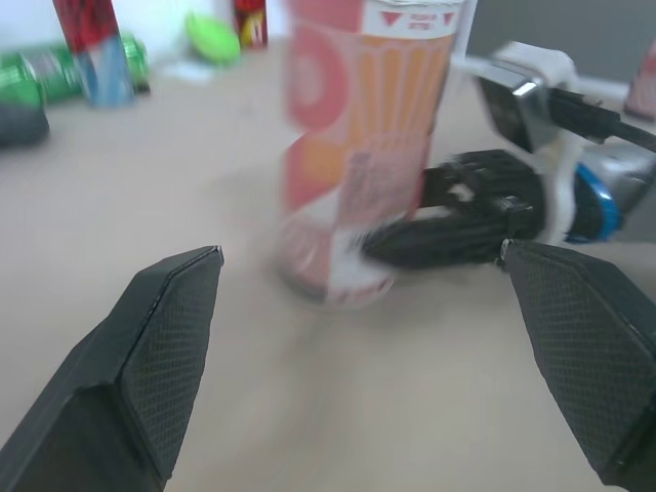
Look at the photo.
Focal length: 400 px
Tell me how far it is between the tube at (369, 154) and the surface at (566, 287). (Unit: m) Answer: 0.122
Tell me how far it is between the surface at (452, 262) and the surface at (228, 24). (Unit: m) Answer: 0.671
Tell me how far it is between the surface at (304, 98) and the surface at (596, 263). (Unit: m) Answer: 0.141
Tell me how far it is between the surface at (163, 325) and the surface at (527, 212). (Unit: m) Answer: 0.208
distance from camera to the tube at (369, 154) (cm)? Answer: 18.4
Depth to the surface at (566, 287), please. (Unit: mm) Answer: 76
